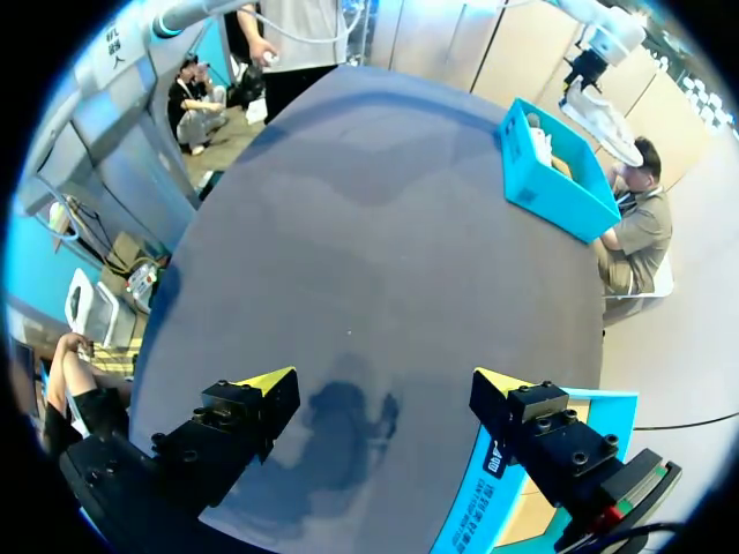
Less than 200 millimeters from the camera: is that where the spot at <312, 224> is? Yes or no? No
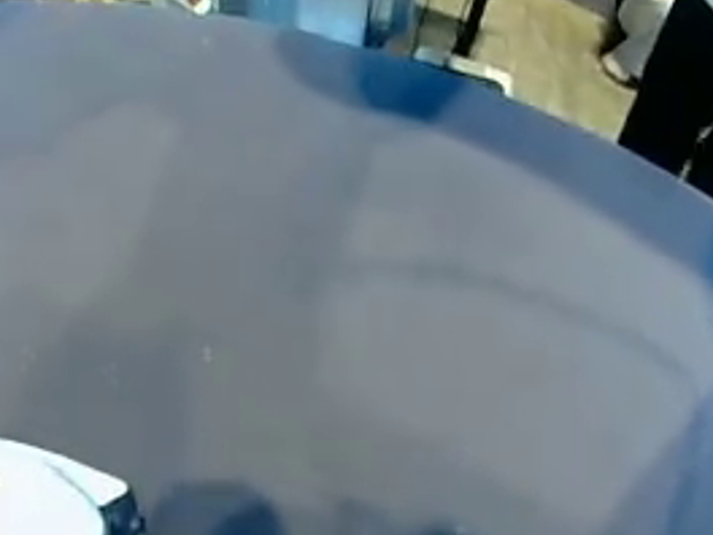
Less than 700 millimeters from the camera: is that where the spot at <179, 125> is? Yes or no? Yes
